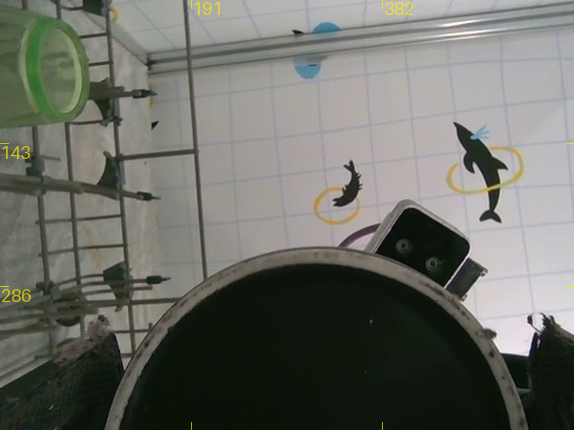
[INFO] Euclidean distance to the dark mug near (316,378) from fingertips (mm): 7
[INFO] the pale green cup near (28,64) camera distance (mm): 237
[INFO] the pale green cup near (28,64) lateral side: left
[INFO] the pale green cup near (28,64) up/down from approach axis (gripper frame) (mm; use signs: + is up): 35
